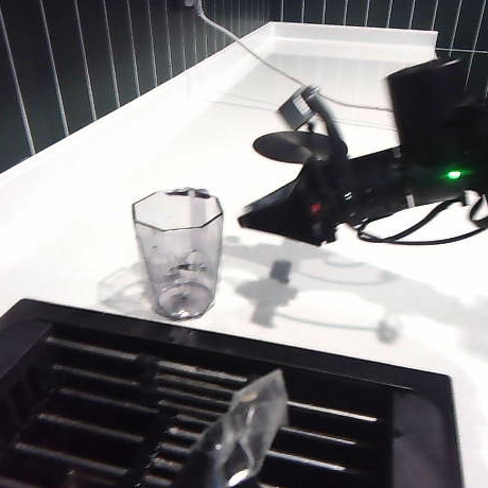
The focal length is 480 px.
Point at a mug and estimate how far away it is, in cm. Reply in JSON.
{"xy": [179, 254], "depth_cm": 41.3}
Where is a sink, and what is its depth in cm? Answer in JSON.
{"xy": [418, 425], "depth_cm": 35.5}
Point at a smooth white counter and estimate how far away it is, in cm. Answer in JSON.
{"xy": [429, 308], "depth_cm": 48.5}
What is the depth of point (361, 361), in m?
0.410
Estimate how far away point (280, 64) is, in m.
1.482
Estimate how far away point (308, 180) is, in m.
0.424
